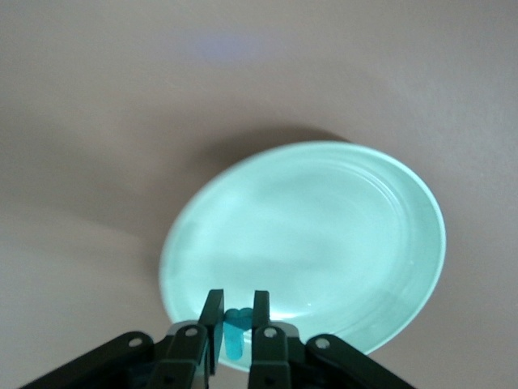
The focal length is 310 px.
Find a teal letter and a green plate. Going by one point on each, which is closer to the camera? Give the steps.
Teal letter: pixel (235, 334), depth ≈ 14.6 cm
Green plate: pixel (324, 235), depth ≈ 22.8 cm
Compare the depths: 14.6 < 22.8
Answer: teal letter
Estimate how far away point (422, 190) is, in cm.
19.8
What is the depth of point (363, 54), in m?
0.185
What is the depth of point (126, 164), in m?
0.196
